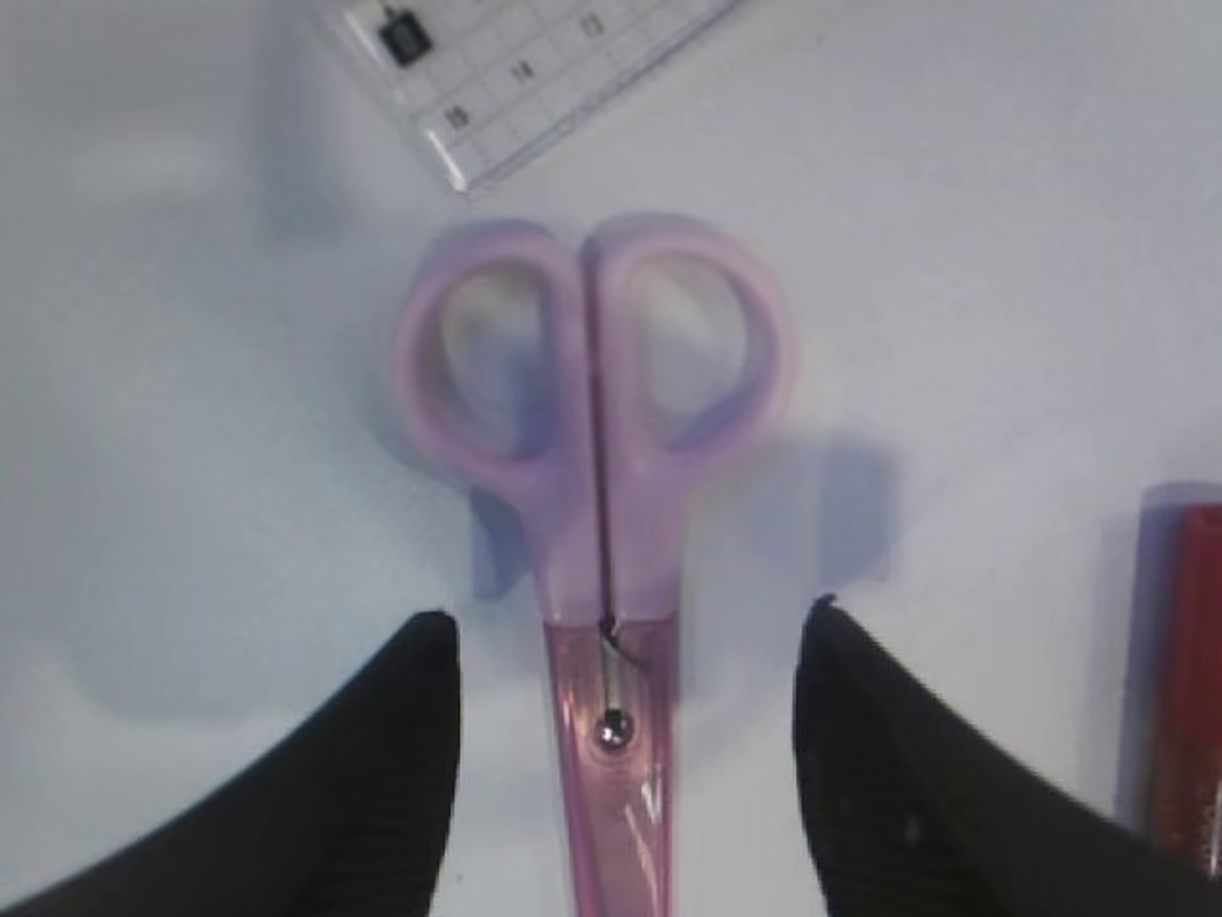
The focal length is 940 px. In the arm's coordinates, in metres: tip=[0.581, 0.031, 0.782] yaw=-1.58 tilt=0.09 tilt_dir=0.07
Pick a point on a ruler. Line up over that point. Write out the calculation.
Ruler: at (526, 65)
Going straight down, the gripper lands at: (628, 627)
Gap right in the image ≈ -0.014 m
Gap up in the image ≈ 0.074 m
Image right, in the arm's axes = (cos(yaw), sin(yaw)) = (cos(-1.58), sin(-1.58)) = (-0.009, -1.000)
Image up, in the arm's axes = (-sin(yaw), cos(yaw)) = (1.000, -0.009)
Move = gap right · image right + gap up · image up = -0.014 · (-0.009, -1.000) + 0.074 · (1.000, -0.009) = (0.074, 0.013) m
Target = tip + move = (0.581, 0.031) + (0.074, 0.013) = (0.655, 0.044) m
Length of the move = √(0.074² + 0.013²) = 0.075 m
Already lined up (within 0.02 m)? 0.075 ≥ 0.02, so no
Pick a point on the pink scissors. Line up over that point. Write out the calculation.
Pink scissors: at (594, 442)
Going straight down, the gripper lands at: (628, 627)
Gap right in the image ≈ -0.005 m
Gap up in the image ≈ 0.027 m
Image right, in the arm's axes = (cos(yaw), sin(yaw)) = (cos(-1.58), sin(-1.58)) = (-0.009, -1.000)
Image up, in the arm's axes = (-sin(yaw), cos(yaw)) = (1.000, -0.009)
Move = gap right · image right + gap up · image up = -0.005 · (-0.009, -1.000) + 0.027 · (1.000, -0.009) = (0.027, 0.005) m
Target = tip + move = (0.581, 0.031) + (0.027, 0.005) = (0.608, 0.036) m
Length of the move = √(0.027² + 0.005²) = 0.027 m
Already lined up (within 0.02 m)? 0.027 ≥ 0.02, so no
